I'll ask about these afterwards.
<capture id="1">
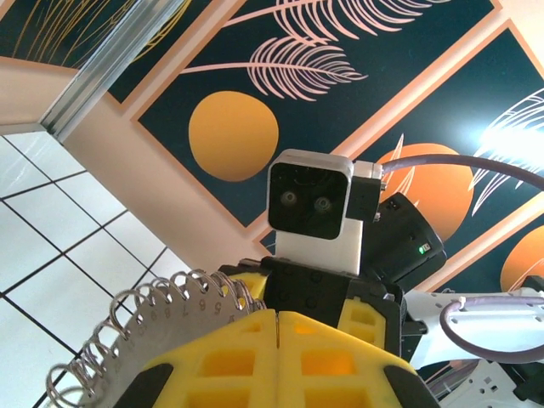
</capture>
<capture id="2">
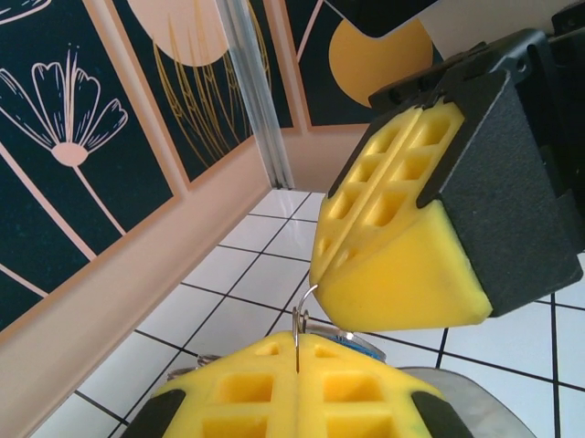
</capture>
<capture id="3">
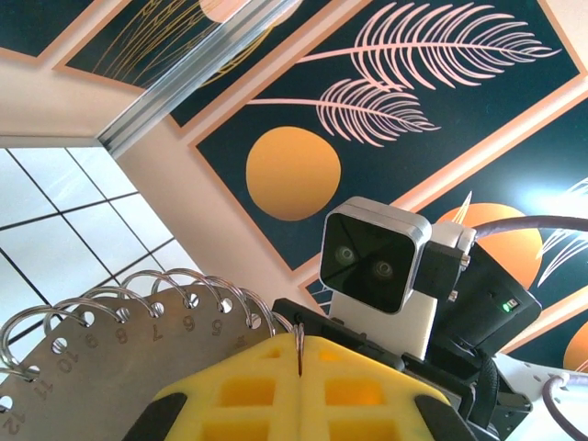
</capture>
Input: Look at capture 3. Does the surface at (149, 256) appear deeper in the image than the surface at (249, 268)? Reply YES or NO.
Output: NO
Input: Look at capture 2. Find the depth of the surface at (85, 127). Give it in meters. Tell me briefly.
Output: Somewhere near 0.468 meters.
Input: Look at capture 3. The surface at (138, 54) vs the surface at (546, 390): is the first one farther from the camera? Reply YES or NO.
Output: YES
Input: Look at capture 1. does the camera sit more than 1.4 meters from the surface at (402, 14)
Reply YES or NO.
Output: NO
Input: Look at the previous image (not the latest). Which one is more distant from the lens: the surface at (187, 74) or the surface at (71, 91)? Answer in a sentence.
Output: That would be the surface at (187, 74).
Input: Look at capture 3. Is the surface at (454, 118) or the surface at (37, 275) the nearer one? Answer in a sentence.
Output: The nearer one is the surface at (37, 275).
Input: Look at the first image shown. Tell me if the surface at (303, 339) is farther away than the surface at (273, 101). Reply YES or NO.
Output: NO
